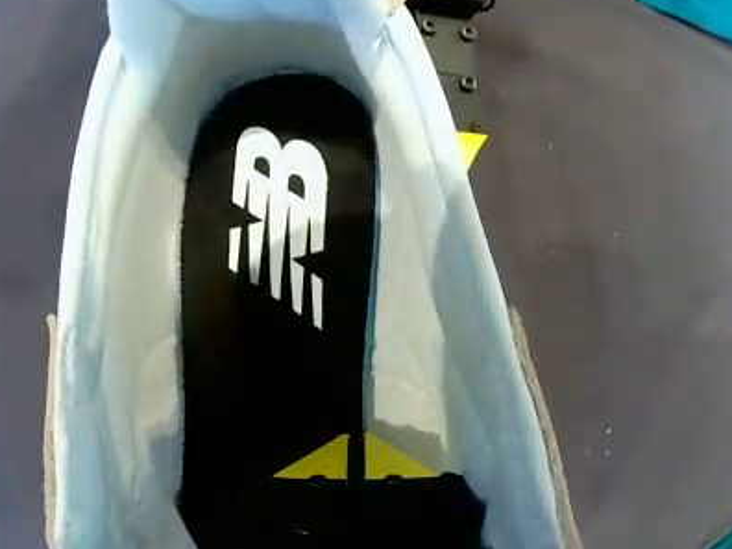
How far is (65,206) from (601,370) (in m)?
0.26

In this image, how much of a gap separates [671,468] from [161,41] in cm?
28.6

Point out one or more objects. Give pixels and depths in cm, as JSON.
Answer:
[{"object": "black insole", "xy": [280, 265], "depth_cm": 10.9}]

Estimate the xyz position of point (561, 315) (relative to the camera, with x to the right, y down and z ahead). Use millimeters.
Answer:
(84, 17, 152)

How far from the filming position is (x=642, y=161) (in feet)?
0.52

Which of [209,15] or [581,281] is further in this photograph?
[581,281]

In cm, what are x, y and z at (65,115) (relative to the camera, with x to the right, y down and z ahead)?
(-15.4, -8.5, 14.5)

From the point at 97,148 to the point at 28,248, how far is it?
138 millimetres

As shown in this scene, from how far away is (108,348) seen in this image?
69mm

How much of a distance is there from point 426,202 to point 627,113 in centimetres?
17.0

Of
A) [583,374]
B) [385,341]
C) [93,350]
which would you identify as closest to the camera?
[93,350]

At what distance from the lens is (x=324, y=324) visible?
11.0cm

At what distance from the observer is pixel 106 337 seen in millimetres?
68

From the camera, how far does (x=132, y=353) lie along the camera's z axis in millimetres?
80

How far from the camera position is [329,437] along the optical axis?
10.4 centimetres

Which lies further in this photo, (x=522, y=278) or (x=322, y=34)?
(x=522, y=278)

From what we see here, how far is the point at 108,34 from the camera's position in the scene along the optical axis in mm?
148

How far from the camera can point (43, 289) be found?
0.14m
